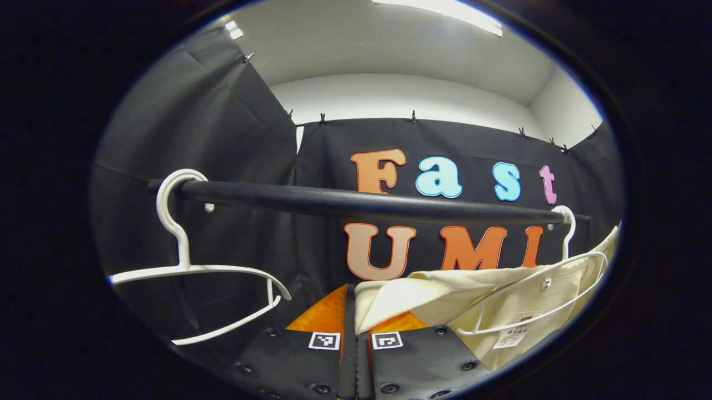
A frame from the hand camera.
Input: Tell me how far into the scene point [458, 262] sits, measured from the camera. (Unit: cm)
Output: Close to 64 centimeters.
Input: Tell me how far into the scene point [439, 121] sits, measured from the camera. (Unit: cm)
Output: Close to 85 centimeters.
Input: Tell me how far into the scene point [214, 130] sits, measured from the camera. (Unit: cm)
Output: Close to 38 centimeters.
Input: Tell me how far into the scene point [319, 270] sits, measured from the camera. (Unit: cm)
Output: Close to 80 centimeters.
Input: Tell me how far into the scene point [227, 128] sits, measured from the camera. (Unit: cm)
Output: Close to 43 centimeters.
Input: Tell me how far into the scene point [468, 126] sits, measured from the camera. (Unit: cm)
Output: Close to 80 centimeters.
